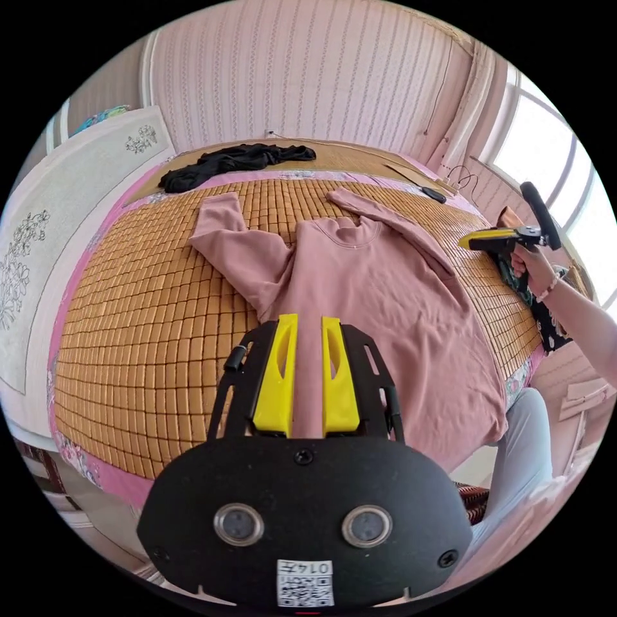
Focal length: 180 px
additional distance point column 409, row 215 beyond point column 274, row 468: 21.5 inches
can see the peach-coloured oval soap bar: no
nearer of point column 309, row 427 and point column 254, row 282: point column 309, row 427
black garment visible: yes
